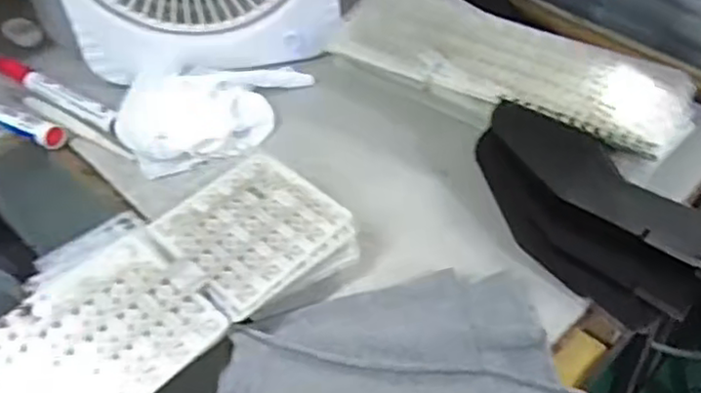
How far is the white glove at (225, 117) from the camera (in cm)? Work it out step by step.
Opposite edges: (127, 90), (314, 83)
Real size ≈ 12.9 cm
Size in the image = √((314 - 127)² + (90 - 83)²) = 187 px
Focal length ≈ 670 px
Distance = focal length × real size / size in the image = 670 × 12.9 / 187 = 46.2 cm
